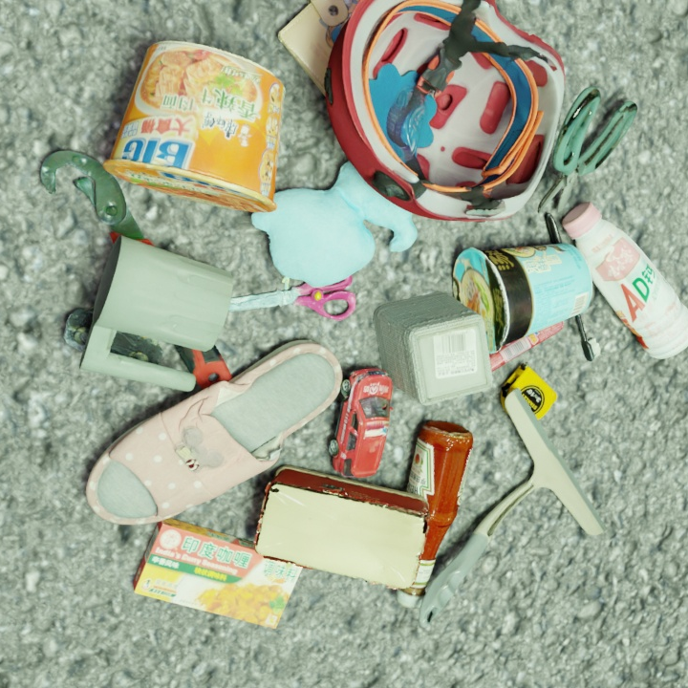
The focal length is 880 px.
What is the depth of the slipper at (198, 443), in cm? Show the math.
Edges: (90, 508), (341, 371)
Actual span across the view ≈ 28.1 cm
Apparent span = √((341 - 90)² + (508 - 371)²) = 286 px
Depth = focal length × actual span / apparent span = 880 × 28.1 / 286 = 86.5 cm
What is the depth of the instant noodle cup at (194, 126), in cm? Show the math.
Edges: (104, 165), (275, 204)
Actual span across the view ≈ 15.3 cm
Apparent span = √((275 - 104)² + (204 - 165)²) = 175 px
Depth = focal length × actual span / apparent span = 880 × 15.3 / 175 = 76.9 cm
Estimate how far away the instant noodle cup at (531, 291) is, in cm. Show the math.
Edges: (453, 293), (593, 293)
Actual span across the view ≈ 14.8 cm
Apparent span = 593 - 453 = 140 px
Depth = focal length × actual span / apparent span = 880 × 14.8 / 140 = 93.0 cm
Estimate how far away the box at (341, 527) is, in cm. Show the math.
Edges: (261, 505), (424, 545)
Actual span across the view ≈ 17.0 cm
Apparent span = √((424 - 261)² + (545 - 505)²) = 168 px
Depth = focal length × actual span / apparent span = 880 × 17.0 / 168 = 89.0 cm
